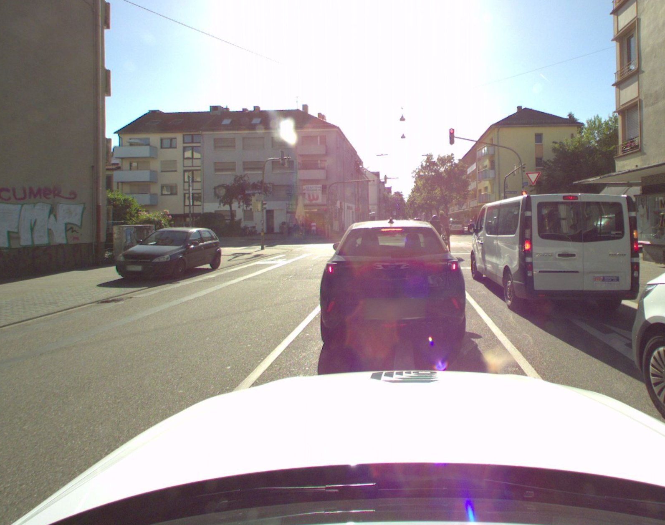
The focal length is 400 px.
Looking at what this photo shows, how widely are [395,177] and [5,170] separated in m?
30.9

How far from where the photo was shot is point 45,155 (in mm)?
13720

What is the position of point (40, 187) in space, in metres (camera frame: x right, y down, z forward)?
(-8.63, -2.35, 13.69)

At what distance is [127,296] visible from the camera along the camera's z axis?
392 inches

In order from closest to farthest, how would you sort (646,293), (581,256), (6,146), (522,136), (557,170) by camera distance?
(646,293), (581,256), (6,146), (557,170), (522,136)

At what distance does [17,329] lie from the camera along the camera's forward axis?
7.33 meters

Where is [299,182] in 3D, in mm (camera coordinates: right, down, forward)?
(-3555, -9250, 47844)

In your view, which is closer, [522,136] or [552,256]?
[552,256]

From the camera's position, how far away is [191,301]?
29.3 feet

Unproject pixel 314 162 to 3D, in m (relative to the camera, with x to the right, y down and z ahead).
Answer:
(-1.77, -11.62, 47.47)

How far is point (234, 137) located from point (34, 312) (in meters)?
43.4

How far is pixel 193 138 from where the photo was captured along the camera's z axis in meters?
52.6

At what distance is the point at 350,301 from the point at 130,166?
177 ft

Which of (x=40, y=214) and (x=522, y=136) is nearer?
(x=40, y=214)

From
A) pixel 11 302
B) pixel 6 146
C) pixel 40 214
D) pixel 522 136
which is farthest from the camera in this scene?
pixel 522 136

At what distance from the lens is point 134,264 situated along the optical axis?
39.5 feet

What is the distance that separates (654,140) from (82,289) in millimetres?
16919

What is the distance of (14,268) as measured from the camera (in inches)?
517

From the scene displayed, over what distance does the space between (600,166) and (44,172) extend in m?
39.3

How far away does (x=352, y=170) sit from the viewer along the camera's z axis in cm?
5976

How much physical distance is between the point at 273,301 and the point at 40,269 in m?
9.46

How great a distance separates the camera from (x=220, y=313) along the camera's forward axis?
743 centimetres

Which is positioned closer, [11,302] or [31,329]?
[31,329]
